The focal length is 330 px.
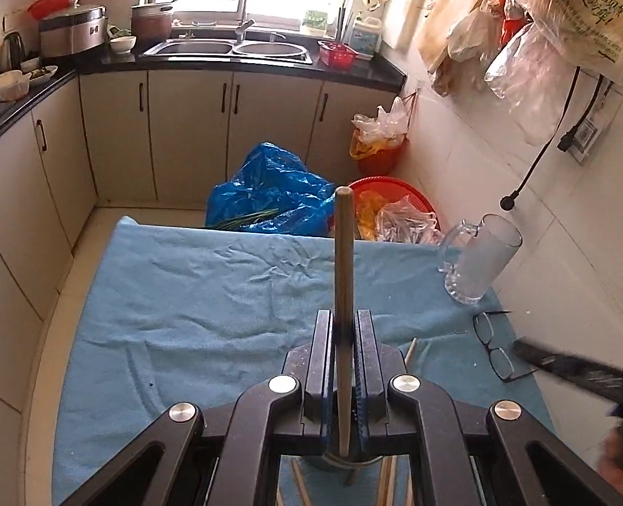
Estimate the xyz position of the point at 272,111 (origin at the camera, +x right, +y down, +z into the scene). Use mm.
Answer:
(-172, -587, 1272)

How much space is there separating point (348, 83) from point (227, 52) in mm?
561

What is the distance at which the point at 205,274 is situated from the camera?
1.580 feet

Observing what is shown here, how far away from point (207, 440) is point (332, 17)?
1.89m

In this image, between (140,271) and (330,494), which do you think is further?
(140,271)

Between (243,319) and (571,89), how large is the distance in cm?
73.3

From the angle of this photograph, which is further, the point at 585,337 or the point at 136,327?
the point at 585,337

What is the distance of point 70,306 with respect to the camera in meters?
1.10

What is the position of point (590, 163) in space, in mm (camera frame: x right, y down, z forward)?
(524, -165, 430)

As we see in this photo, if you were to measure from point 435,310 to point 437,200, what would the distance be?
0.59 m

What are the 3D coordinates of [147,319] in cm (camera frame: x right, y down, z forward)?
(-22.9, 9.4, 40.7)

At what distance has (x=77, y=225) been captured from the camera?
1263 mm

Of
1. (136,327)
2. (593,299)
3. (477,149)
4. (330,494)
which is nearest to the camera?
(330,494)

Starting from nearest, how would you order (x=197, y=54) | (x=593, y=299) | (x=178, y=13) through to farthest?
1. (x=593, y=299)
2. (x=197, y=54)
3. (x=178, y=13)

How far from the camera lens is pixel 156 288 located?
44.5 cm

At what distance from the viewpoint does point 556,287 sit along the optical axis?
20.74 inches

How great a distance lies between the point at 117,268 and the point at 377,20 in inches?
63.29

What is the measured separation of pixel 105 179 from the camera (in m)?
1.39

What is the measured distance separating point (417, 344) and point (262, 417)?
43.7 centimetres

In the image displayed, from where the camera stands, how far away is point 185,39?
1.31m

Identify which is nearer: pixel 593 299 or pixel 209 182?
pixel 593 299

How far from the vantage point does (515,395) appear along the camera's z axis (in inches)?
16.11

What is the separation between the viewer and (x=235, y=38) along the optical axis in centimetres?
139.7
